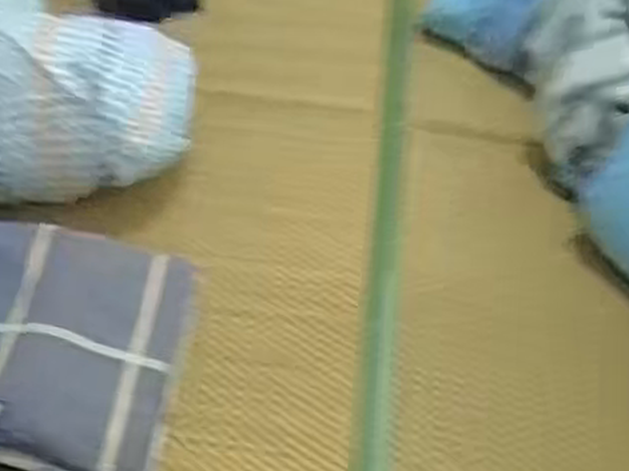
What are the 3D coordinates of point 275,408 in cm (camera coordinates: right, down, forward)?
(-3.1, 13.3, 68.1)

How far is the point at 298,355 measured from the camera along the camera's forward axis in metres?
0.715

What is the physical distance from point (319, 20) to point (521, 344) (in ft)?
1.377

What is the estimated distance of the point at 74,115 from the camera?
2.329ft

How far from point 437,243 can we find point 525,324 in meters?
0.097

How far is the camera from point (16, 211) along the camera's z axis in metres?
0.770

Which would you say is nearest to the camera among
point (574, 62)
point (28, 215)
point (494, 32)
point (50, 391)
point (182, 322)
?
point (50, 391)

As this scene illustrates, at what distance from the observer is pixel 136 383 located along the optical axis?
0.630m

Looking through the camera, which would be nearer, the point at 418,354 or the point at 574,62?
the point at 418,354

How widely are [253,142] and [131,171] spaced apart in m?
0.131

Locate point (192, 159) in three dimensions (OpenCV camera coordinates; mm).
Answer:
(-114, -69, 820)

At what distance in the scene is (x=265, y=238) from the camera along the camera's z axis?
0.802m

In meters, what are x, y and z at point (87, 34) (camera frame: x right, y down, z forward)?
(-0.191, -0.168, 0.741)

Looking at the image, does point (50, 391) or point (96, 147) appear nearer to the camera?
point (50, 391)

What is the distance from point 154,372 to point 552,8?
0.520 m

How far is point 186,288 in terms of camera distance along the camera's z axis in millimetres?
697

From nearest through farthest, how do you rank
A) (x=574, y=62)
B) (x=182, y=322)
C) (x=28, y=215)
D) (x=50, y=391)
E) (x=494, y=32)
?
(x=50, y=391) → (x=182, y=322) → (x=28, y=215) → (x=574, y=62) → (x=494, y=32)

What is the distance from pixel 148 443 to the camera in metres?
0.627

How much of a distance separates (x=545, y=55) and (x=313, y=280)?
326 mm

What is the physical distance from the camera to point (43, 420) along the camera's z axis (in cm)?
59.2

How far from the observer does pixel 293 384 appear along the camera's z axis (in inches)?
27.46

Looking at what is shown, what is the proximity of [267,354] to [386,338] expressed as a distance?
9.6 centimetres
